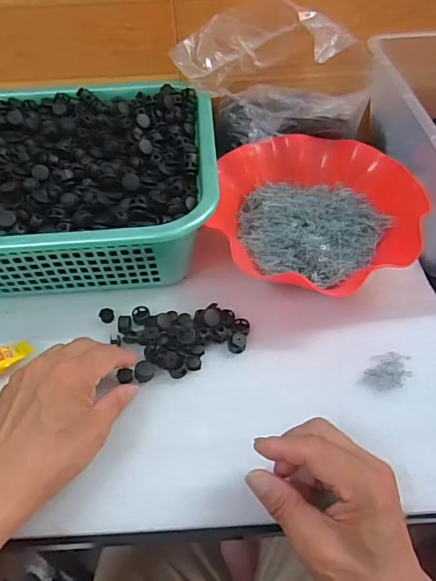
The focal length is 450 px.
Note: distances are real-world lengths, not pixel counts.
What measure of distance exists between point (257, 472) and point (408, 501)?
123 mm

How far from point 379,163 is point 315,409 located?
28.6cm

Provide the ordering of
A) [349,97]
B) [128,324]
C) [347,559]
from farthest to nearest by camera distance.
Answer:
[349,97], [128,324], [347,559]

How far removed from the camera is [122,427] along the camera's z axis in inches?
14.75

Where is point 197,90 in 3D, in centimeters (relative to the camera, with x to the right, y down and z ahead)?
(-2.4, -23.8, 54.0)

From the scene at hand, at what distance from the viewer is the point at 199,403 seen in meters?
0.387

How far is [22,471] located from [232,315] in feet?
0.734

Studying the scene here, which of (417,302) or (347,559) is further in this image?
(417,302)

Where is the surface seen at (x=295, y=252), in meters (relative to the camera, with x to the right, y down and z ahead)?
(0.080, -0.039, 0.466)

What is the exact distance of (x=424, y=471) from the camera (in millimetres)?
343

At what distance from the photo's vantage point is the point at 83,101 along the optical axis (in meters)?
0.549

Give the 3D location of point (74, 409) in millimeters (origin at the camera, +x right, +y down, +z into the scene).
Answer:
(-97, 81, 308)

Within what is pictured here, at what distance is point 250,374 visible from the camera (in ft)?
1.316

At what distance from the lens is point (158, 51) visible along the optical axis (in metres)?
0.554

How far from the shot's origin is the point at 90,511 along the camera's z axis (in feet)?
1.090

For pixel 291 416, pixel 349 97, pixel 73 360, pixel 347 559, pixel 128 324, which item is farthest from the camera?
pixel 349 97

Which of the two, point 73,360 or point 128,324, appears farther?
point 128,324

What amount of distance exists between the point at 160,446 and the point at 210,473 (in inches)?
1.84

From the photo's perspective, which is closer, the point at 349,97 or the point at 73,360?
the point at 73,360

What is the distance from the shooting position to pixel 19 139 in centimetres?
51.2

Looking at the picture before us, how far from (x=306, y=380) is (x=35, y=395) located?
0.222 m

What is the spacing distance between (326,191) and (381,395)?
9.63 inches

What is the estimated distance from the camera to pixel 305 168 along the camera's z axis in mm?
535
